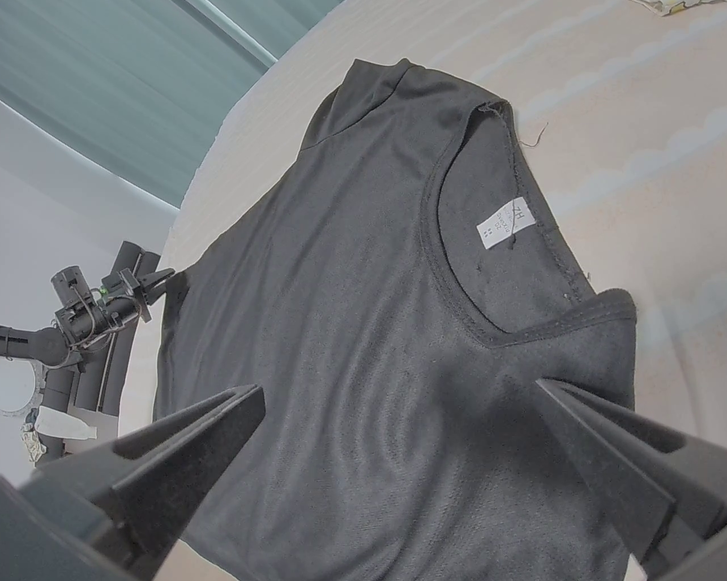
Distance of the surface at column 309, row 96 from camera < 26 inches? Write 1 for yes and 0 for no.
1
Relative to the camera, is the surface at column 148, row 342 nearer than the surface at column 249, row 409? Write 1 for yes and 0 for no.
0
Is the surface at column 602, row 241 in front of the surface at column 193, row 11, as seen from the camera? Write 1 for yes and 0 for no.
1
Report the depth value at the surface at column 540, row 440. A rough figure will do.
4 inches.
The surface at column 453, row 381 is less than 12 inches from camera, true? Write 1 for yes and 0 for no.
1
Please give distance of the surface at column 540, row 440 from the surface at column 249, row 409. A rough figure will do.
4 inches.
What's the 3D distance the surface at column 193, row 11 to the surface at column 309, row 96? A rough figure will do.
52 inches.
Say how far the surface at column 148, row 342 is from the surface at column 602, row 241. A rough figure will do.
33 inches.
